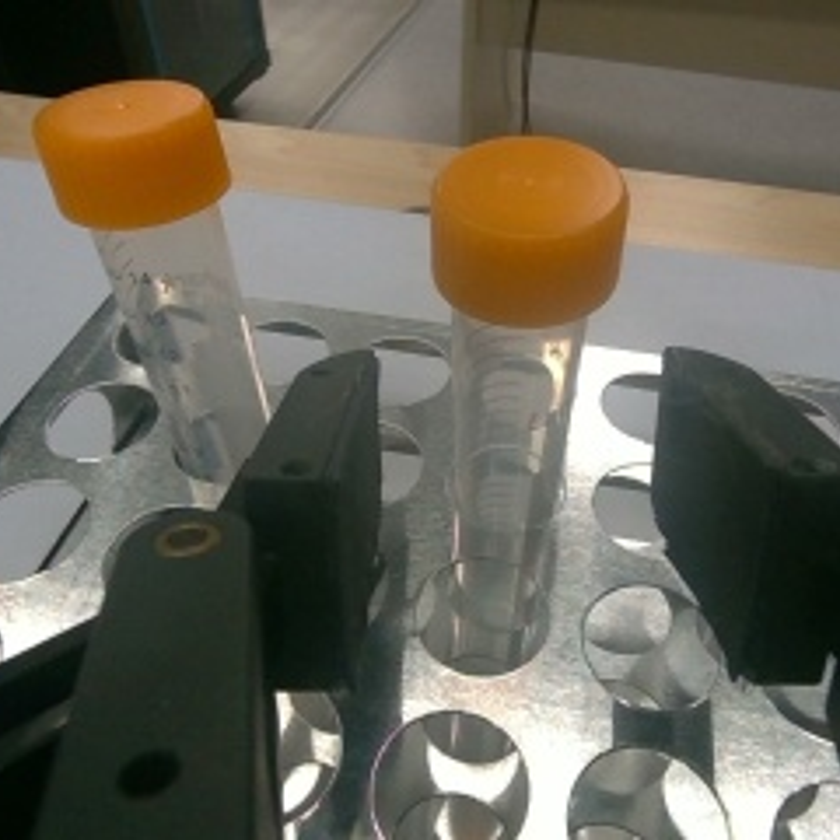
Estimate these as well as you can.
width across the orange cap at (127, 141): 2.0 cm
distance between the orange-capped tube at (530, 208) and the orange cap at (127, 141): 4.6 cm
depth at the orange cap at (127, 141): 8.4 cm
